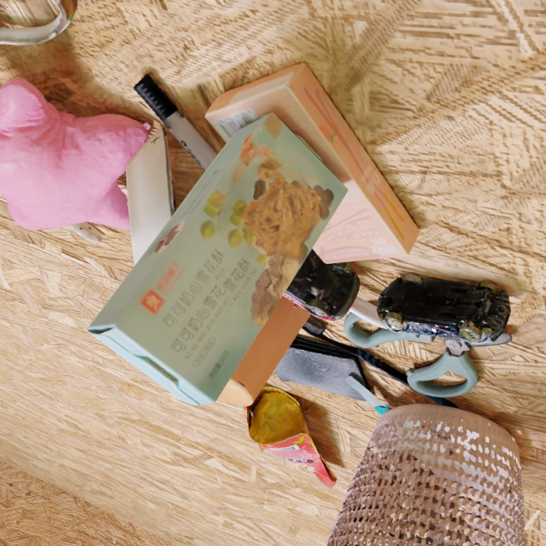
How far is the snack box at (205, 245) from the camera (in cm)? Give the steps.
Endpoints: (312, 149), (145, 373)
Actual size: about 17.2 cm
Size in pixels = sqrt((312 - 145)^2 + (373 - 149)^2) = 279 px
Focal length: about 700 px
Depth = focal length * actual size / size in pixels = 700 * 17.2 / 279 = 43.2 cm
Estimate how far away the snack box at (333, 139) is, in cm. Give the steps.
Endpoints: (250, 82), (371, 259)
Actual size: about 15.3 cm
Size in pixels = sqrt((371 - 250)^2 + (259 - 82)^2) = 214 px
Depth = focal length * actual size / size in pixels = 700 * 15.3 / 214 = 50.0 cm
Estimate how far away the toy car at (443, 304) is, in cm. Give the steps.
Endpoints: (378, 301), (510, 315)
Actual size: about 10.3 cm
Size in pixels = sqrt((510 - 378)^2 + (315 - 301)^2) = 133 px
Depth = focal length * actual size / size in pixels = 700 * 10.3 / 133 = 54.2 cm
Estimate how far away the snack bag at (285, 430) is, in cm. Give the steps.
Endpoints: (245, 408), (334, 484)
Actual size: about 16.1 cm
Size in pixels = sqrt((334 - 245)^2 + (484 - 408)^2) = 117 px
Depth = focal length * actual size / size in pixels = 700 * 16.1 / 117 = 96.3 cm
